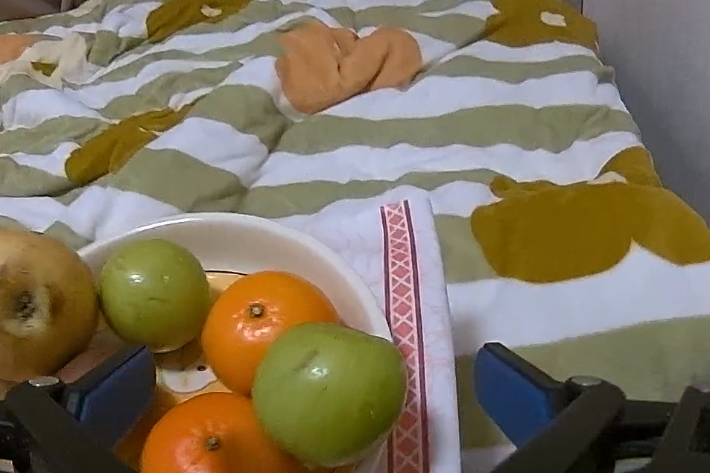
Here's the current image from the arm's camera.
If the wrist rolled 180 degrees so the camera is upside down, would the green apple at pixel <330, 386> show up to the right or left of the yellow-brown round fruit at pixel <24, 293>? left
Which of the yellow-brown round fruit at pixel <24, 293> or the green apple survives longer if the picture is cropped downward from its top? the green apple
In a list sorted by increasing x-coordinate, would an object exactly at the image centre come after or before the yellow-brown round fruit at pixel <24, 293>? after
